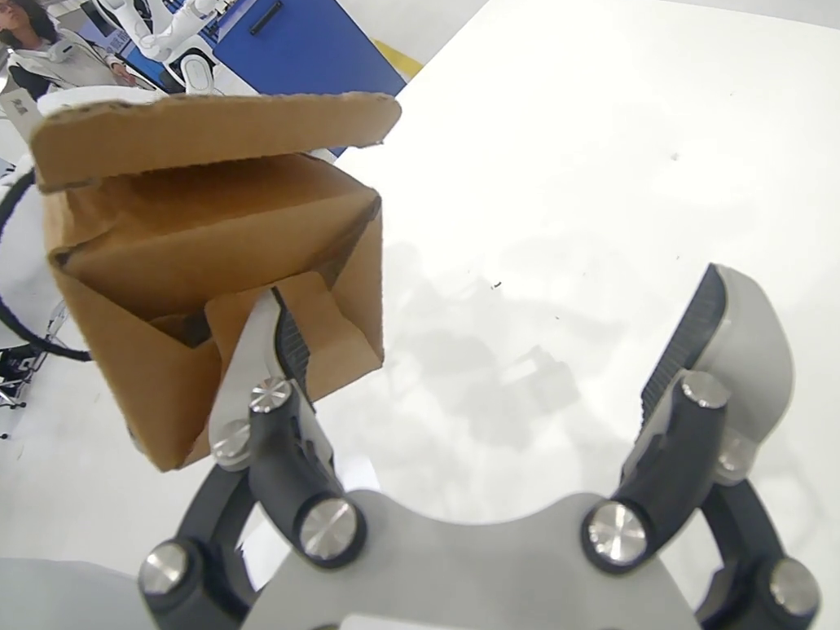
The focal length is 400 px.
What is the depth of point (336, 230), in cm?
13.1
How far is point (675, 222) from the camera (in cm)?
33.4
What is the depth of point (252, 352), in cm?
9.5
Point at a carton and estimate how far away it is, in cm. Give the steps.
Position in the image: (204, 237)
Endpoints: (60, 292), (382, 267)
Size in the image = sqrt((382 - 60)**2 + (292 - 267)**2) = 323 px
Physical size ~ 9.0 cm
Distance from the camera = focal length * physical size / size in the image = 400 * 9.0 / 323 = 11.1 cm
